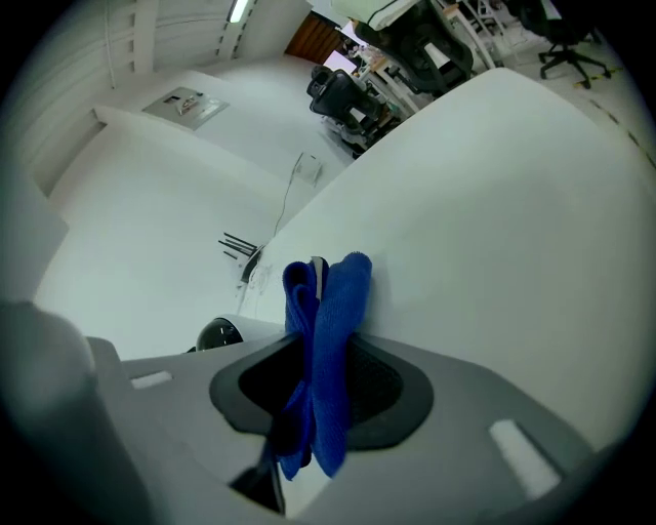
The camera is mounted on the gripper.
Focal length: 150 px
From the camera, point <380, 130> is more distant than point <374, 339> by 1.353 metres.
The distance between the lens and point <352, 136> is 1.444 metres.
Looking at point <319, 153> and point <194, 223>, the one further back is point <319, 153>.
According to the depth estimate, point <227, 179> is 0.976 metres from the camera.
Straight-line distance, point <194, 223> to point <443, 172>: 1.189 metres.
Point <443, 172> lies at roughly 0.097 metres from the camera.
